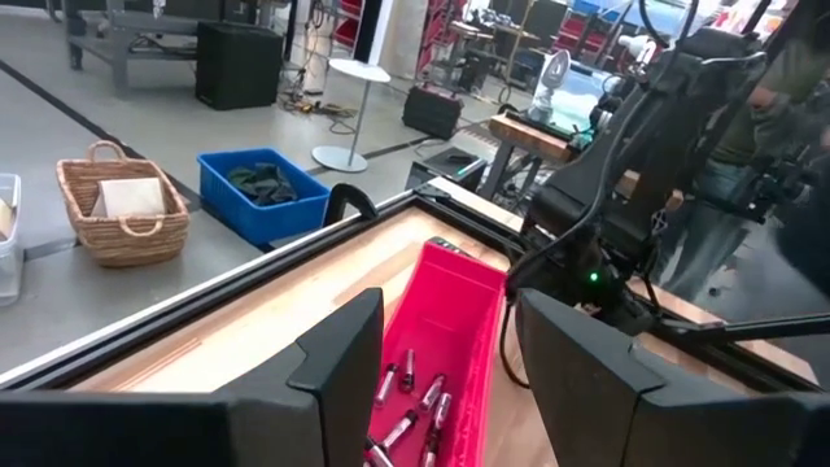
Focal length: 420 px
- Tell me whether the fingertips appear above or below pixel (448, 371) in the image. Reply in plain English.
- In the image, the fingertips are above pixel (448, 371).
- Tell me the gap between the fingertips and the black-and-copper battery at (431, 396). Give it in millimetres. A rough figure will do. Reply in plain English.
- The black-and-copper battery at (431, 396) sits 346 millimetres from the gripper's fingertips.
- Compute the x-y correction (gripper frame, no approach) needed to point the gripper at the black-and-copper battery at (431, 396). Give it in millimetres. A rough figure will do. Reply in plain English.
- In the end effector's frame, pointing the fingers straight at the black-and-copper battery at (431, 396) calls for a shift of 3 millimetres to the right and 241 millimetres down.
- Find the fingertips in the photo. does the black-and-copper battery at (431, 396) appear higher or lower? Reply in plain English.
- The black-and-copper battery at (431, 396) is lower in the photo.
